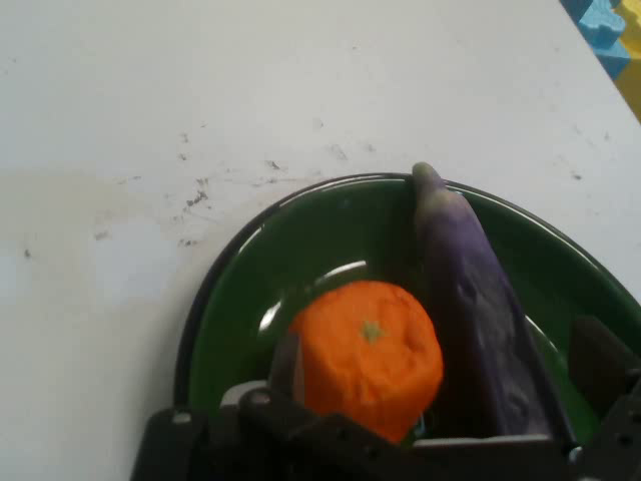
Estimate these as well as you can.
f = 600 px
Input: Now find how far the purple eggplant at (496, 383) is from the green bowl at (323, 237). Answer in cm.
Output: About 10.2 cm
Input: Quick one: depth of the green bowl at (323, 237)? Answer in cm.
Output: About 28.7 cm
